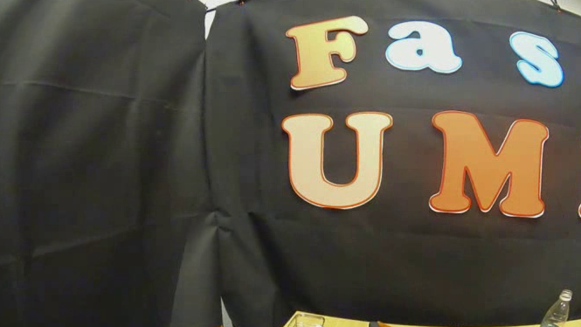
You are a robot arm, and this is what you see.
**Question:** What's the distance from my viewpoint to the point at (97, 110)?
**Answer:** About 0.535 m

**Question:** What's the distance from my viewpoint to the point at (309, 276)?
**Answer:** About 0.812 m

**Question:** What's the distance from my viewpoint to the point at (224, 156)?
**Answer:** About 0.919 m

